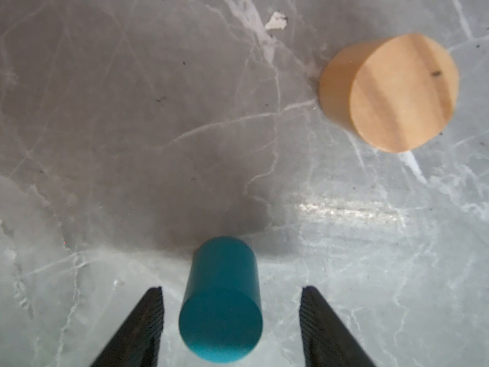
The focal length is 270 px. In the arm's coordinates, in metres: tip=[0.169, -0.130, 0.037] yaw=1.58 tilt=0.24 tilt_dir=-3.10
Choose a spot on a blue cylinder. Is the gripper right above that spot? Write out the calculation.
Blue cylinder: pixel (222, 323)
Spot straight below the gripper: (230, 304)
Offset right in the picture ≈ -0.003 m
Offset up in the picture ≈ -0.007 m
Picture right, in the arm's axes = (cos(yaw), sin(yaw)) = (cos(1.58), sin(1.58)) = (-0.009, 1.000)
Picture up, in the arm's axes = (-sin(yaw), cos(yaw)) = (-1.000, -0.009)
Move = offset right * picture right + offset up * picture up = -0.003 * (-0.009, 1.000) + (-0.007) * (-1.000, -0.009) = (0.007, -0.003) m
Goal = tip + move = (0.169, -0.130) + (0.007, -0.003) = (0.176, -0.133) m
Length of the move = sqrt(0.007^2 + (-0.003)^2) = 0.008 m
Lined up (within 0.02 m)? 0.008 < 0.02, so yes
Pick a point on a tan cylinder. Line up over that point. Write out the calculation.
Tan cylinder: pixel (390, 82)
Spot straight below the gripper: (230, 304)
Offset right in the picture ≈ 0.044 m
Offset up in the picture ≈ 0.070 m
Picture right, in the arm's axes = (cos(yaw), sin(yaw)) = (cos(1.58), sin(1.58)) = (-0.009, 1.000)
Picture up, in the arm's axes = (-sin(yaw), cos(yaw)) = (-1.000, -0.009)
Move = offset right * picture right + offset up * picture up = 0.044 * (-0.009, 1.000) + 0.070 * (-1.000, -0.009) = (-0.070, 0.043) m
Goal = tip + move = (0.169, -0.130) + (-0.070, 0.043) = (0.099, -0.087) m
Length of the move = sqrt((-0.070)^2 + 0.043^2) = 0.082 m
Lined up to begin with (within 0.02 m)? 0.082 >= 0.02, so no
